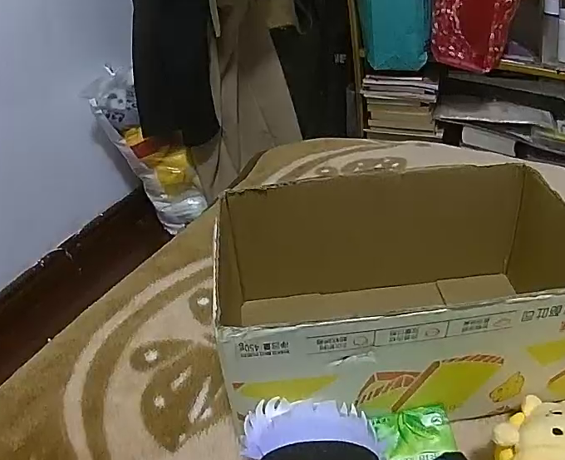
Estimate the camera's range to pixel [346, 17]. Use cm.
I'd estimate 124.8 cm.
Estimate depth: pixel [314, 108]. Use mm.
It's roughly 1318 mm from the lens.
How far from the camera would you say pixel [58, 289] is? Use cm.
Depth: 122.8 cm.
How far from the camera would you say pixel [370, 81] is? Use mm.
Close to 1231 mm.
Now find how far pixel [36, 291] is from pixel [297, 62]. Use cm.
Somewhere around 87.8 cm.
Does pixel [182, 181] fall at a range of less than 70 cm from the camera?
No.
